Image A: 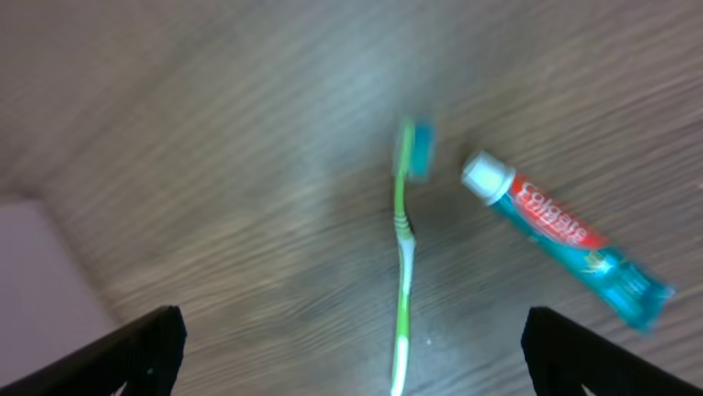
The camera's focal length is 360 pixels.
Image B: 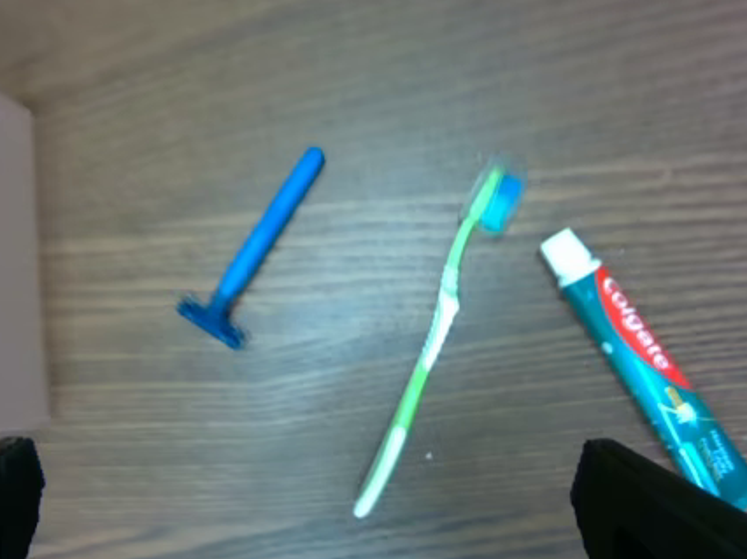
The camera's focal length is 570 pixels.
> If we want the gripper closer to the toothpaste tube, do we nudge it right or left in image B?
Right.
